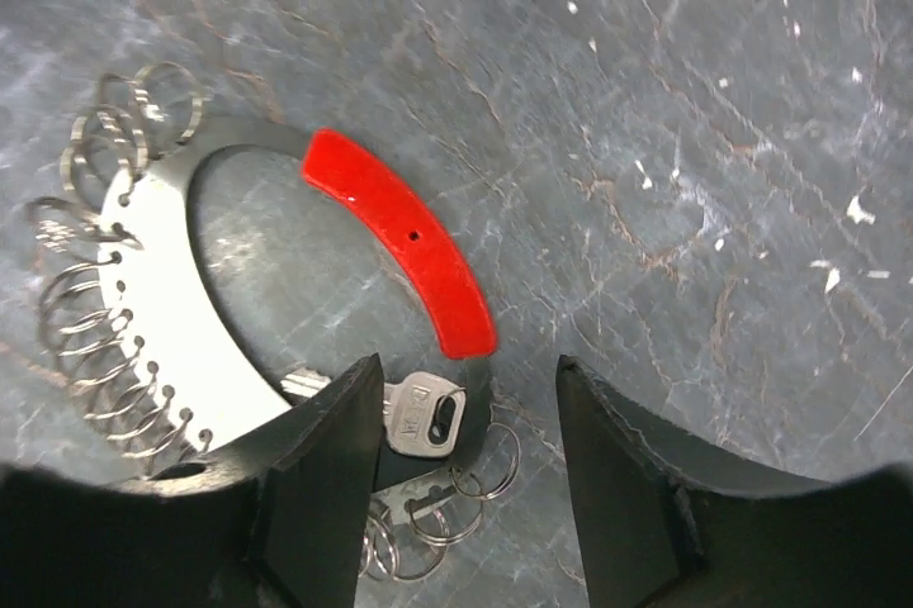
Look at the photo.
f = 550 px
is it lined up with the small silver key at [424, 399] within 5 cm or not yes
